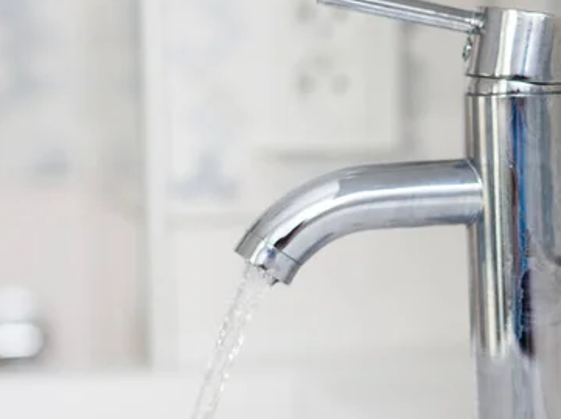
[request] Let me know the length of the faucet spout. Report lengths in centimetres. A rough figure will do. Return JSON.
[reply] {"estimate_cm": 10}
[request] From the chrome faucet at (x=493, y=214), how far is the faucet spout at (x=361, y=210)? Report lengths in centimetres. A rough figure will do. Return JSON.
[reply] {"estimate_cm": 6}
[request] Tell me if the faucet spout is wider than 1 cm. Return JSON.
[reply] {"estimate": true}
